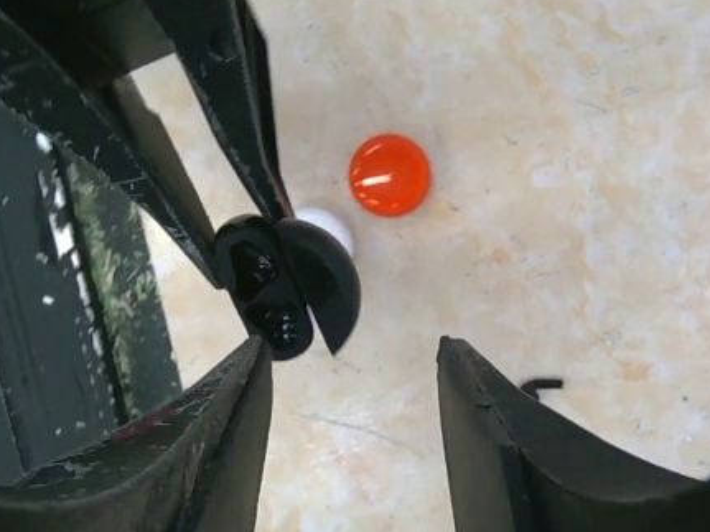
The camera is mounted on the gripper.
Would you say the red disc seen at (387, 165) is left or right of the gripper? Right.
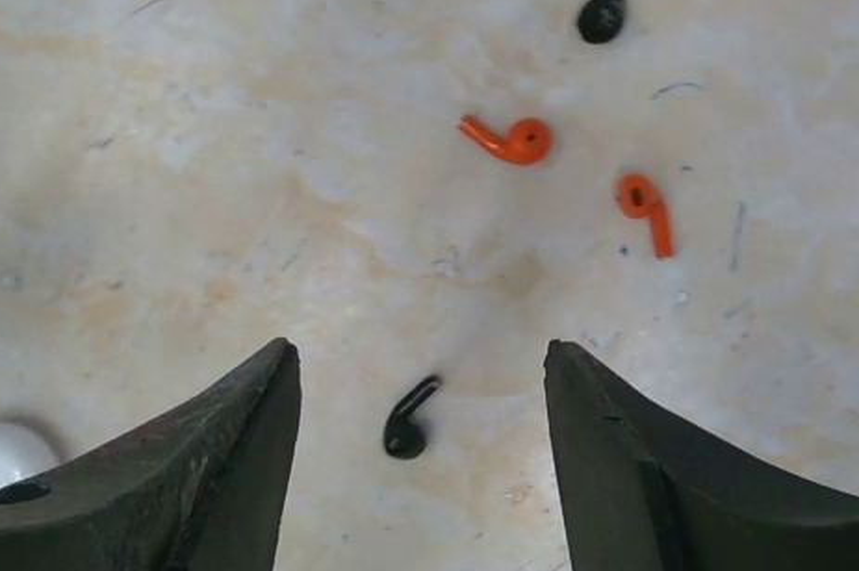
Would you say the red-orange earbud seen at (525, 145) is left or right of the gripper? Right.
